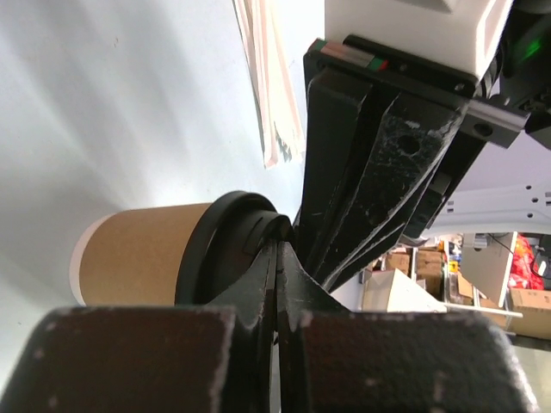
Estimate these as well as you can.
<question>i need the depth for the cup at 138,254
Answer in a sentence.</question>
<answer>It's about 15.5 cm away.</answer>
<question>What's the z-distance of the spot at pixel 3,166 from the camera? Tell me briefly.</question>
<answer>14.3 cm.</answer>
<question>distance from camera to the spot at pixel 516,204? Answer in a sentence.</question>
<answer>The depth is 39.5 cm.</answer>
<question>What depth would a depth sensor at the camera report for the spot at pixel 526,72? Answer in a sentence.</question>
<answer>It's roughly 16.8 cm from the lens.</answer>
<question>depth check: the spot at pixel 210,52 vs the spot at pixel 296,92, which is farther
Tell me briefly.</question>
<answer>the spot at pixel 296,92</answer>
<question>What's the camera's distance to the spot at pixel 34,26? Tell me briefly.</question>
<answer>Roughly 15.2 cm from the viewpoint.</answer>
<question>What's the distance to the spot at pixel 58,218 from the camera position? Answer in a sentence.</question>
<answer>Its depth is about 16.7 cm.</answer>
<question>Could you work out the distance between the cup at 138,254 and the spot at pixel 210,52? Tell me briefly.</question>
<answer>roughly 19.1 cm</answer>
